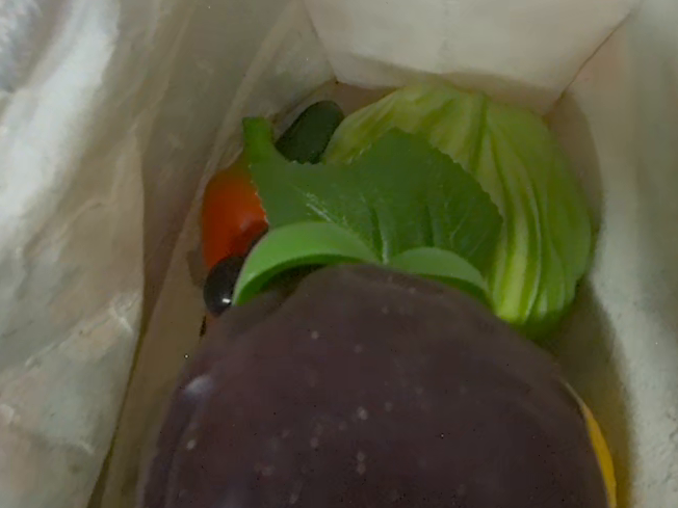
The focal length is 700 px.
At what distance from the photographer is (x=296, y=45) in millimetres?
235

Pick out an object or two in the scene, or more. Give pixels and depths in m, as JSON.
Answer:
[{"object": "green cabbage", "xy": [520, 195], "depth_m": 0.222}]

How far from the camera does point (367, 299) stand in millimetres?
88

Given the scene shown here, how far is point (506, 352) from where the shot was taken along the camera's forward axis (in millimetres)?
89

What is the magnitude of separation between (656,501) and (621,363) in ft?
0.125

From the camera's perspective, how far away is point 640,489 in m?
0.197

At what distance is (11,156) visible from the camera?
0.110 m

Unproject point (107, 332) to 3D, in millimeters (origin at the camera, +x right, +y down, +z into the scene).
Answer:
(-48, 14, 150)

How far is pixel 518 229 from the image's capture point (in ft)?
0.728

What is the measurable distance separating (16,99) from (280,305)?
54 mm

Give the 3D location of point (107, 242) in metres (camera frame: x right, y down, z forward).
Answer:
(-0.046, -0.003, 0.141)

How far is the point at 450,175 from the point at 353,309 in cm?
12.8

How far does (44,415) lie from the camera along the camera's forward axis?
0.141 metres

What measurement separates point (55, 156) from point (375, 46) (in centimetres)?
14.4

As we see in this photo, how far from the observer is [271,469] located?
0.256ft
